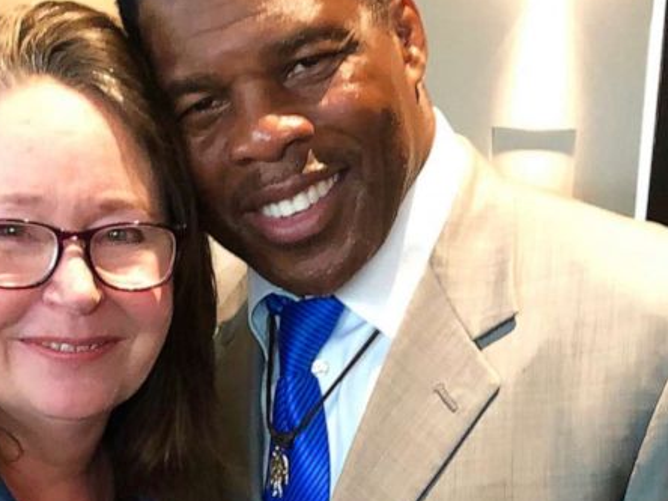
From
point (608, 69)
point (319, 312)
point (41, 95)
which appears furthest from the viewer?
point (608, 69)

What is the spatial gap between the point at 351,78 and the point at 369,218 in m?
0.16

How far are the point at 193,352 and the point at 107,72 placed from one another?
1.29 feet

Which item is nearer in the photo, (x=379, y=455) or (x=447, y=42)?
(x=379, y=455)

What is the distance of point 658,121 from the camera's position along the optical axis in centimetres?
427

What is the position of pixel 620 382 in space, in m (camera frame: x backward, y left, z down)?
(-0.97, -0.28, 0.13)

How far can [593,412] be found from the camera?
3.20 ft

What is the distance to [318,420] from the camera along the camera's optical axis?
113 cm

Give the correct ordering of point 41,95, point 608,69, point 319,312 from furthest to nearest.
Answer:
point 608,69 → point 319,312 → point 41,95

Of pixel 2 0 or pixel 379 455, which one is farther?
pixel 2 0

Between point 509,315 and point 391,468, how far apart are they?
202 mm

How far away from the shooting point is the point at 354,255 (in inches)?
43.4

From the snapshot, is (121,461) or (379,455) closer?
(379,455)

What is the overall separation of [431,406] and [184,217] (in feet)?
1.08

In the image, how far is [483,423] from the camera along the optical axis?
101cm

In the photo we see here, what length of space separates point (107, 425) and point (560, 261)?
1.97 ft

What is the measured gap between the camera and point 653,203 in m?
4.37

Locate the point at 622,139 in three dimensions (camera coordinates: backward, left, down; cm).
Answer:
(-433, -125, -49)

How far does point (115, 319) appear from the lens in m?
1.00

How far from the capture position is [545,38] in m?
4.47

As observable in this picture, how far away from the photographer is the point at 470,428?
3.33 ft

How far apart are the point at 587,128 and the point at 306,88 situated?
3.54 metres

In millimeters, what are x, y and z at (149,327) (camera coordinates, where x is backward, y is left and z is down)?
(-1028, 194, 81)
